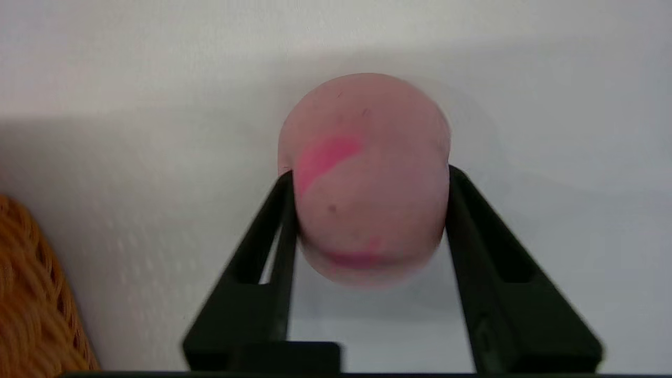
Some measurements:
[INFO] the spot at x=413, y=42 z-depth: 16 cm
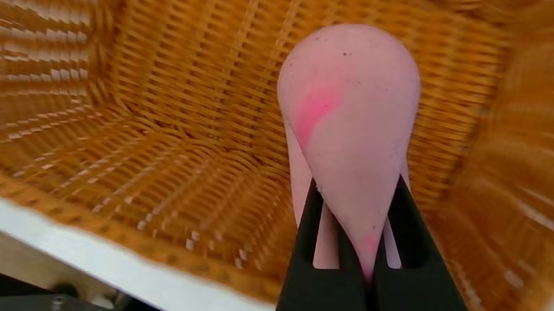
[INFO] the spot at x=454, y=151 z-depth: 23 cm
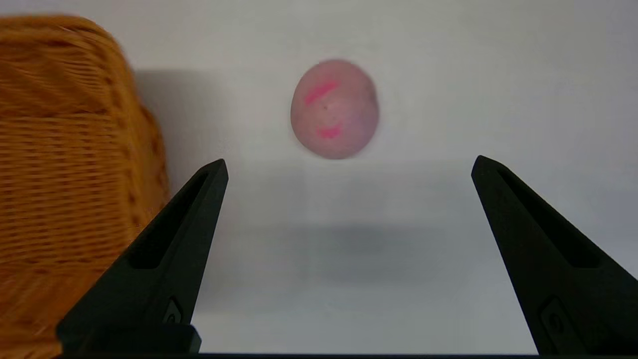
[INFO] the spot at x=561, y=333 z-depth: 8 cm
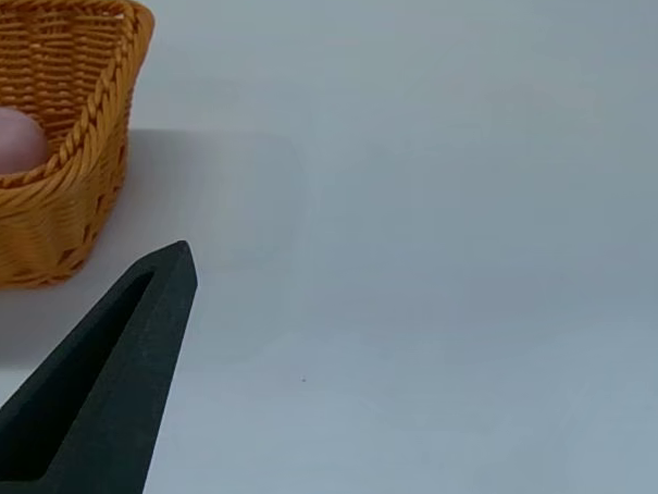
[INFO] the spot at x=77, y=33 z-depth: 43 cm
